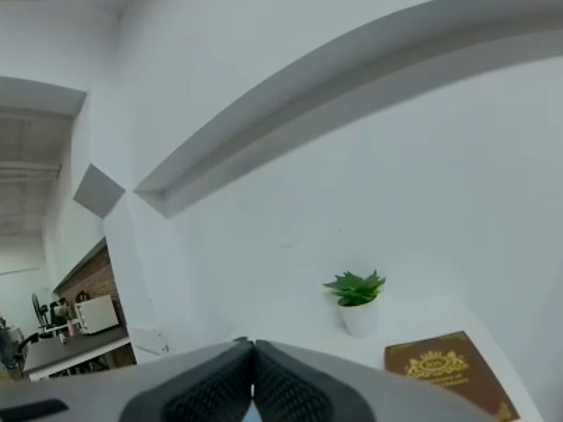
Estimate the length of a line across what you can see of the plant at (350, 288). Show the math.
True size ~ 14.7 cm
Endpoints: (328, 288), (382, 288)
Size in pixels = 382 - 328 = 54 px
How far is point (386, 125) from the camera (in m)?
0.490
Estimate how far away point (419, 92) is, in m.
0.423
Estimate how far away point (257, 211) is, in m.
0.744
